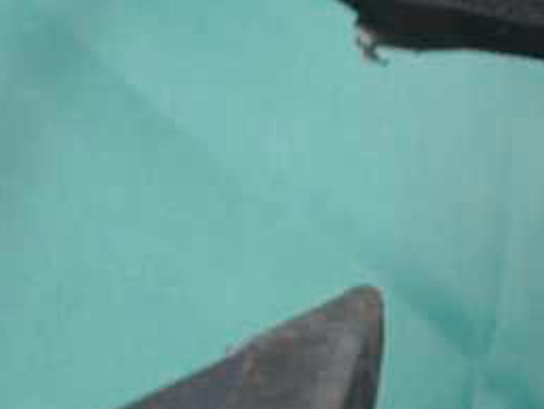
Operator: how far away is the point at (502, 367) from the camera in this shot
A rough figure will do. Reply in plain English.
Robot: It's about 517 mm away.
Operator: How far away does the point at (165, 70) sit from the point where this was shot? A rough figure will do. Reply in plain English.
Robot: About 485 mm.
Operator: The point at (275, 203) — depth? A rough figure will do. Reply in plain English.
Robot: Somewhere near 482 mm.
